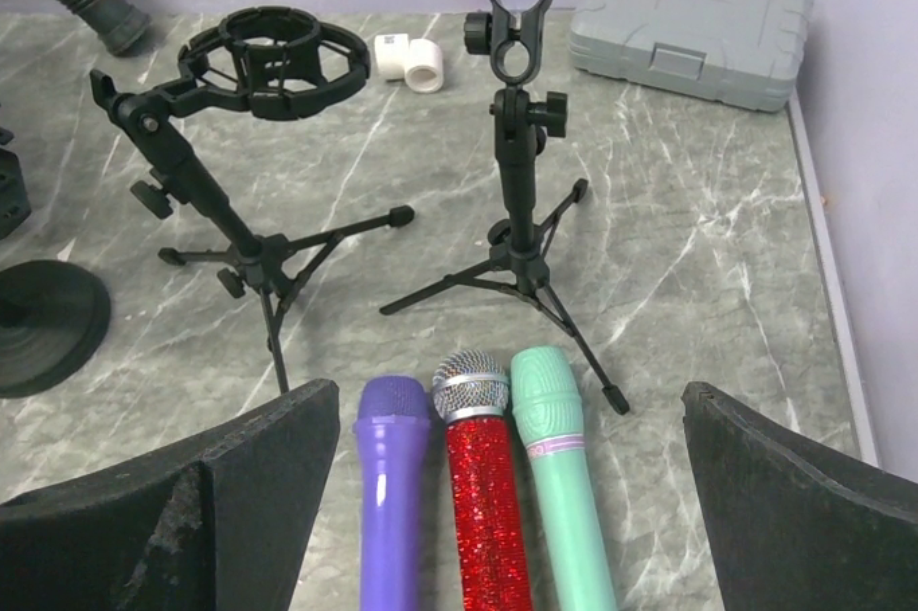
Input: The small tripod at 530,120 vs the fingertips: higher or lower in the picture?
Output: higher
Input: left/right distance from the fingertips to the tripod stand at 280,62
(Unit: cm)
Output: left: 12.7
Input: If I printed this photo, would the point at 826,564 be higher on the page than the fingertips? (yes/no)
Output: no
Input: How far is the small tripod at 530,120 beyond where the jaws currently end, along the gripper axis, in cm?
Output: 16.3
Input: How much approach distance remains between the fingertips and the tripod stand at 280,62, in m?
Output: 0.218
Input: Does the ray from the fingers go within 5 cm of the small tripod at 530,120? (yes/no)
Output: yes
